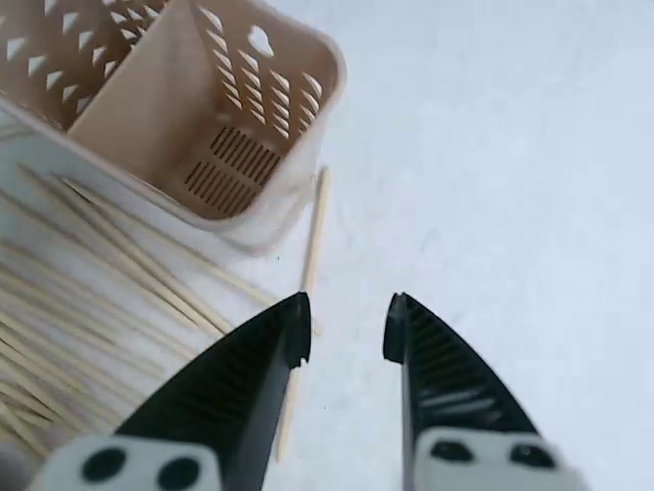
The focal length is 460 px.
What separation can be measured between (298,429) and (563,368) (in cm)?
17.8

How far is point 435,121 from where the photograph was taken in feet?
1.019

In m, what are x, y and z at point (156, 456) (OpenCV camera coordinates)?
(-0.029, 0.034, 0.076)

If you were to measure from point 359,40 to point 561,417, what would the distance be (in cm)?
28.4

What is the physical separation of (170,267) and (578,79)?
0.304 meters

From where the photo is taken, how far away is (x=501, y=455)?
0.248 ft

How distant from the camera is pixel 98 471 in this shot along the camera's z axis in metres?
0.072

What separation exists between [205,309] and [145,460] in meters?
0.218

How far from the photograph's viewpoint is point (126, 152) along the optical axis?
0.787 feet

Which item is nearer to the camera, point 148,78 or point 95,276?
point 148,78

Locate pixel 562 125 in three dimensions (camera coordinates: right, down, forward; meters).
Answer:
(0.156, -0.083, 0.319)

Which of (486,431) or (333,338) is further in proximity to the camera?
(333,338)

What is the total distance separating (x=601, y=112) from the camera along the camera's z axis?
322 mm

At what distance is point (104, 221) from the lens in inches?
11.25

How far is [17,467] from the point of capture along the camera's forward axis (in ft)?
0.888

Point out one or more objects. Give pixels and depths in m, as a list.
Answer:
- lone stick (315, 226): 0.296 m
- divider (132, 87): 0.212 m

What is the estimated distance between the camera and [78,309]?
0.280 metres

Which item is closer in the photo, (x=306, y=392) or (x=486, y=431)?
(x=486, y=431)
